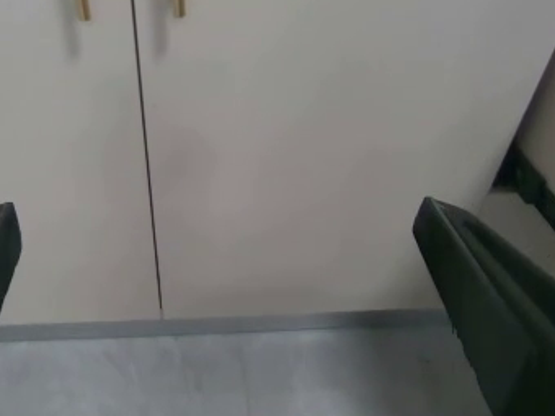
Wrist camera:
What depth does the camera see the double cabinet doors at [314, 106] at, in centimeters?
Somewhere near 58.2 centimeters.
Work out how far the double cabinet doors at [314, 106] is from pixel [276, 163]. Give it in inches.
roughly 3.2 inches
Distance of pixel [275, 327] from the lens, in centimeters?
92.4 centimeters.
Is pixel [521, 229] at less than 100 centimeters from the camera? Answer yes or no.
Yes
